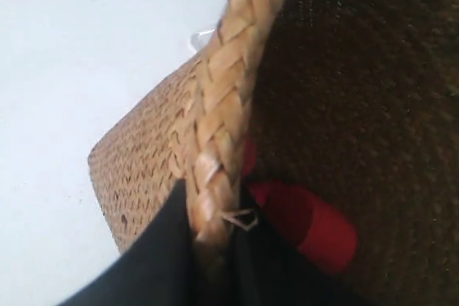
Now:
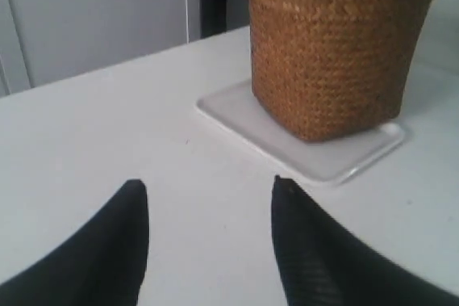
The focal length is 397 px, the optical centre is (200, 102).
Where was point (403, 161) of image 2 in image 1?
hidden
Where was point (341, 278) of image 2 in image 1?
on the gripper
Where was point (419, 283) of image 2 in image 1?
on the gripper
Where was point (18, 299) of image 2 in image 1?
on the gripper
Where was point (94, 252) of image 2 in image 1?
on the gripper
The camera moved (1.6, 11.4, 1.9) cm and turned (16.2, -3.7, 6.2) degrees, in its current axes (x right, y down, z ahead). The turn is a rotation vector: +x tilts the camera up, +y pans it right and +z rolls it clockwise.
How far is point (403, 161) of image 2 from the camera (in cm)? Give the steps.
Same point in image 1: hidden, so can't triangulate
Depth by eye ≈ 46.1 cm
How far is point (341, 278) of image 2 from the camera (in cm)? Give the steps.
Same point in image 1: it moves with the camera, so can't triangulate
Depth by eye ≈ 7.6 cm
